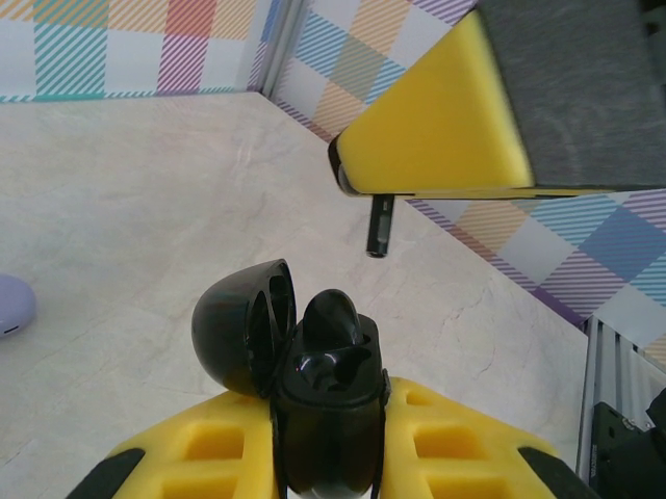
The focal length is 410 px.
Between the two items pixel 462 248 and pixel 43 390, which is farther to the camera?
pixel 462 248

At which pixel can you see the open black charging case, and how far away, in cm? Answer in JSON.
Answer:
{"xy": [328, 406], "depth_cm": 6.5}

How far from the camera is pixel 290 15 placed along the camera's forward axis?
0.748 metres

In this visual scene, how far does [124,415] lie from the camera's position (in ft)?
0.890

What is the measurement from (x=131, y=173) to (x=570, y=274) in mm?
663

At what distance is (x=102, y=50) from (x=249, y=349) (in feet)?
2.046

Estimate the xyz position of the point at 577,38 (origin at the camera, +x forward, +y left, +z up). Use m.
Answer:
(0.075, -0.047, 0.039)

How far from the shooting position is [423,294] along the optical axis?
513 mm

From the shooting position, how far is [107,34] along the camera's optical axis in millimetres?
534

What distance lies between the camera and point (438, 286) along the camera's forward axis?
54.1 cm

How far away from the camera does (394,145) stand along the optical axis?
0.089m

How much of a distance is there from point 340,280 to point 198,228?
16.7 centimetres

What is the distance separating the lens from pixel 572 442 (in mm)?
424

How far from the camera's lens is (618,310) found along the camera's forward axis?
0.639 meters

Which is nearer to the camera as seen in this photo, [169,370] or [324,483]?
[324,483]

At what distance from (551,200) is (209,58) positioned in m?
0.612

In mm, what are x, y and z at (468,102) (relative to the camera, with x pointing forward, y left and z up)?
(78, -27, 29)

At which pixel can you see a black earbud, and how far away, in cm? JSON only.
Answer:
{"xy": [380, 222], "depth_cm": 10.7}

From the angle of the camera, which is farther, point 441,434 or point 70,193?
point 70,193
